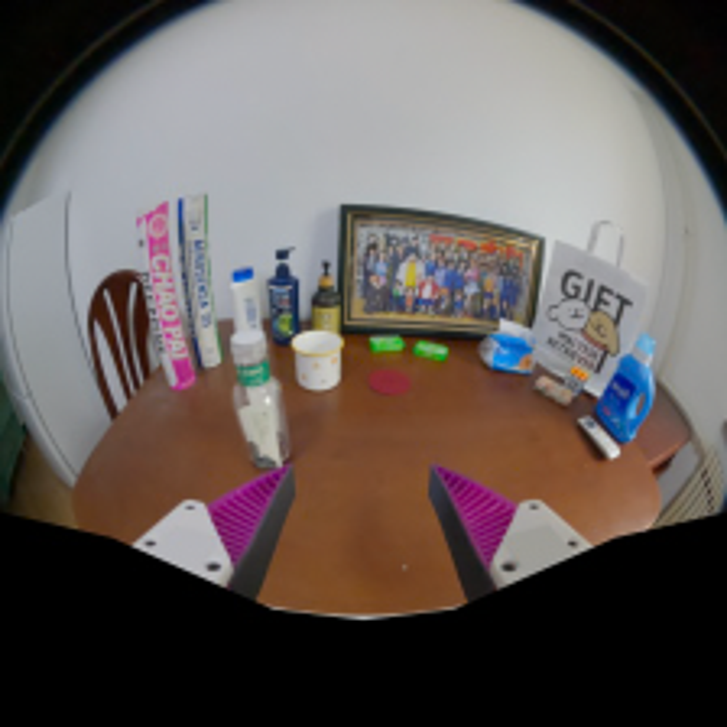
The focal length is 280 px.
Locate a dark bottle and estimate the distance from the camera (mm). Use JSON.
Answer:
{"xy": [283, 296], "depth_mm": 620}

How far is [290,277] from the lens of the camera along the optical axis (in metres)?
0.619

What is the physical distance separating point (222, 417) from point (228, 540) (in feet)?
1.436

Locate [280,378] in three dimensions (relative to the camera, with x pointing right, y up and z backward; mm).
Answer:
(-177, -34, -574)

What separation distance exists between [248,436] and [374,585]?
24.1 centimetres

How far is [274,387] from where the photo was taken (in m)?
0.314

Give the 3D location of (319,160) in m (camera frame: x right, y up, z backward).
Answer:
(-0.122, 0.536, -0.608)

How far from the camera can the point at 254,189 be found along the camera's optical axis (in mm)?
635

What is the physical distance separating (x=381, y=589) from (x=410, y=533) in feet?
0.283

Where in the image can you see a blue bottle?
[631, 391]

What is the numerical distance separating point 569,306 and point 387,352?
498 mm

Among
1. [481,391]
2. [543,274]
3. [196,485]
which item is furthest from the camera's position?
[543,274]

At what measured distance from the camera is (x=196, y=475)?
0.343 meters

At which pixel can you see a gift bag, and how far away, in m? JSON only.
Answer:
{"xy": [589, 316], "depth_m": 0.532}

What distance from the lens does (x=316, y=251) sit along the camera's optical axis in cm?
73.6

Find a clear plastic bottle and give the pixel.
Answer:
(258, 397)

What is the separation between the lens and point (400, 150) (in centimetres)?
59.8

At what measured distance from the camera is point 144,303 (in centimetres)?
65.1

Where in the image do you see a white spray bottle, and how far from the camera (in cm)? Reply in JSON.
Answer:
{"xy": [241, 309], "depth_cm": 58.8}

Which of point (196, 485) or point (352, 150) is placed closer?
point (196, 485)

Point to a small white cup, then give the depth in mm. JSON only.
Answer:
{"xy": [319, 358], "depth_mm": 500}

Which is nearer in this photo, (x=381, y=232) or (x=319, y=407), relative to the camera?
(x=319, y=407)

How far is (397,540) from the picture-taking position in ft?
0.978
